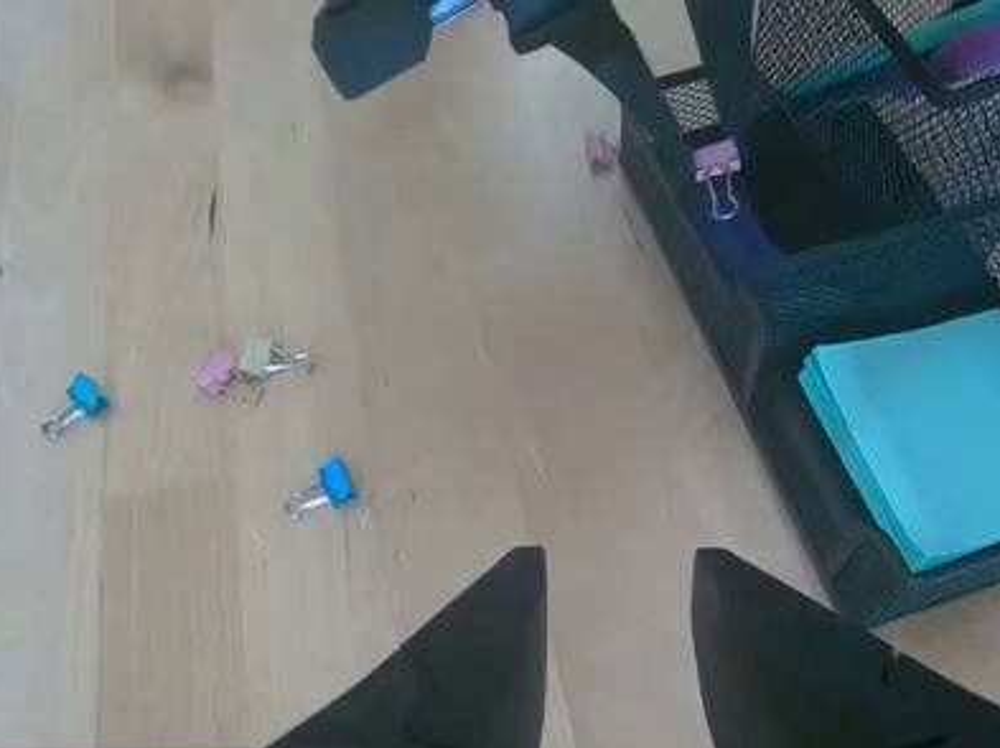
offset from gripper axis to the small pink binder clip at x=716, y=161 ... 4.7 centimetres to the right, 5.1 centimetres up
